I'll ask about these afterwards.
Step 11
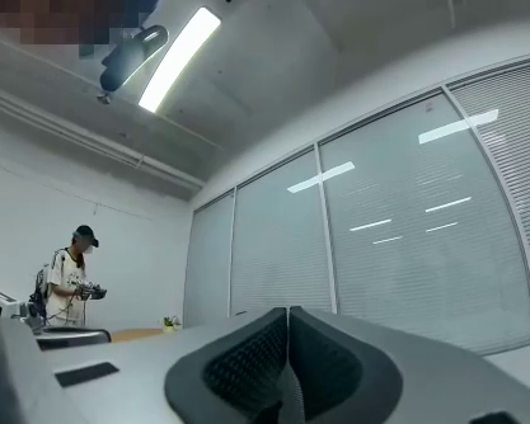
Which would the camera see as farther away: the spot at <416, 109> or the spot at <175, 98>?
spot at <175, 98>
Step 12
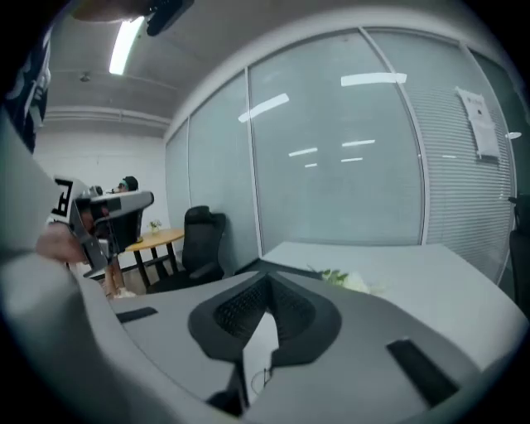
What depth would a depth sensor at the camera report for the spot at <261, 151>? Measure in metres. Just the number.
0.89
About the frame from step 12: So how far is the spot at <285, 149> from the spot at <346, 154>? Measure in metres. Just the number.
0.39
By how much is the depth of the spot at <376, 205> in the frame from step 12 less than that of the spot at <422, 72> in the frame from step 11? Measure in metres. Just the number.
0.45
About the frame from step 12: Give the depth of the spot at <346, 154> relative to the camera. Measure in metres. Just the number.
0.60
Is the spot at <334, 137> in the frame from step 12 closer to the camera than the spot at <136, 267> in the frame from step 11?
yes
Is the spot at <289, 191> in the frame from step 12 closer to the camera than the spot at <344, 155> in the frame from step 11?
yes
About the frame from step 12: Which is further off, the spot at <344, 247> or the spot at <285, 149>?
spot at <285, 149>
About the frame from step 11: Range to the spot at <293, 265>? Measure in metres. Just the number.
1.39
